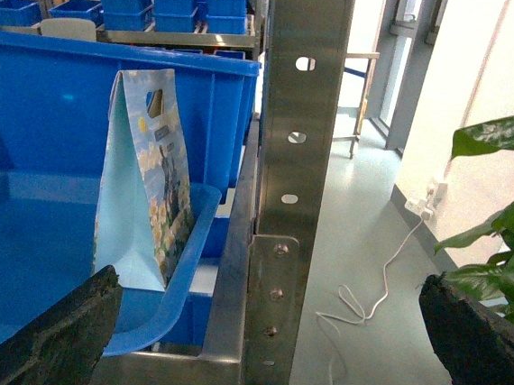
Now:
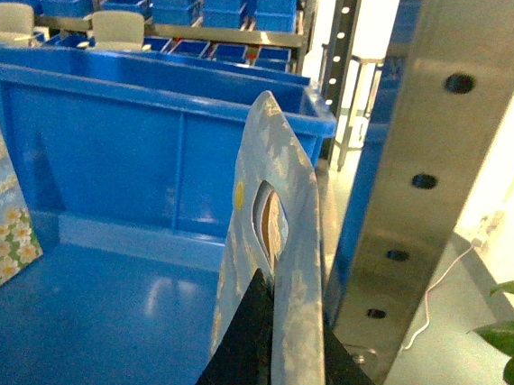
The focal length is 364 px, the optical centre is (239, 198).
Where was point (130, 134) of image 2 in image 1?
[73, 86]
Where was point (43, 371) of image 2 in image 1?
out of view
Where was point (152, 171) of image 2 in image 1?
[97, 122]
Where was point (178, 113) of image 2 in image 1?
[116, 62]
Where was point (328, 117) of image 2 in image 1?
[255, 62]
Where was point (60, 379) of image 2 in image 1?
[12, 290]
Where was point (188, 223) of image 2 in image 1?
hidden
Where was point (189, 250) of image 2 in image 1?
hidden
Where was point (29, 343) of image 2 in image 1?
out of view
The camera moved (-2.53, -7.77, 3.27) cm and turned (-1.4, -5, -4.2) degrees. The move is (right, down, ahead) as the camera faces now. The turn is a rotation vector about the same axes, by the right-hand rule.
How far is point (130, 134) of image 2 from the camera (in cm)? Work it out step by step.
Match in image 1: (73, 86)
Lens distortion: small
Corrected for the turn = (73, 86) rotated by (1.4, 5, 4.2) degrees = (117, 70)
Parallax in y = 70 - 134 = -64 px
Pixels from centre = 70 - 198 = -128 px
Depth = (focal length · move down - pixels from centre · move ahead) / parallax = (364 · (-7.77) - (-128) · 3.27) / (-64) = (-2828.28 - (-418.56)) / (-64) = -2409.72 / (-64) = 37.7 cm
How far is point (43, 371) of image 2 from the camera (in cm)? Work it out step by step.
Match in image 1: out of view, so can't triangulate
Depth ≈ 26.1 cm
